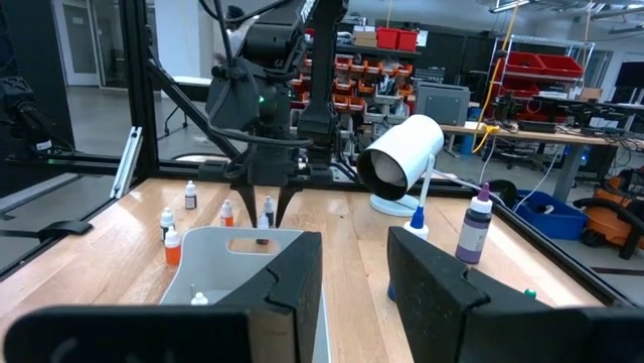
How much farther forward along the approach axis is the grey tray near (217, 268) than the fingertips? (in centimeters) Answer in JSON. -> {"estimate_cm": 21.2}
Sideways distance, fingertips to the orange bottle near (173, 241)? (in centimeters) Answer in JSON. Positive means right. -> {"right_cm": -19.9}
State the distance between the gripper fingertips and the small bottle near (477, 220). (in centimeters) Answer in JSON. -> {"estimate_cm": 39.7}
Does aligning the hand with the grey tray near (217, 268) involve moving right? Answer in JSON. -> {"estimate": false}
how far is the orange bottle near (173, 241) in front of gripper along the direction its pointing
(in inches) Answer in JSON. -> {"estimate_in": 10.2}
